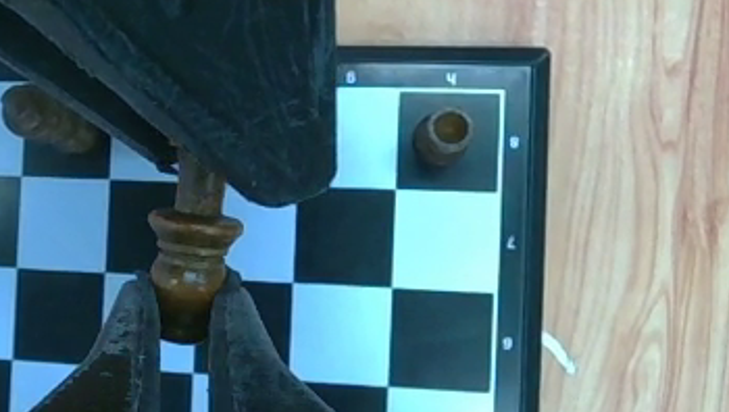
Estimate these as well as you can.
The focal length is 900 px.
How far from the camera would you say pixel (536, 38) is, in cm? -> 31.6 cm
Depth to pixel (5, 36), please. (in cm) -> 11.8 cm
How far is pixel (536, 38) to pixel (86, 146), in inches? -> 6.1 in
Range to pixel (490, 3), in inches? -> 12.4 in
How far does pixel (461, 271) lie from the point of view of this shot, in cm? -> 29.6 cm
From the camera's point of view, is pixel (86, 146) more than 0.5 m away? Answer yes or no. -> No
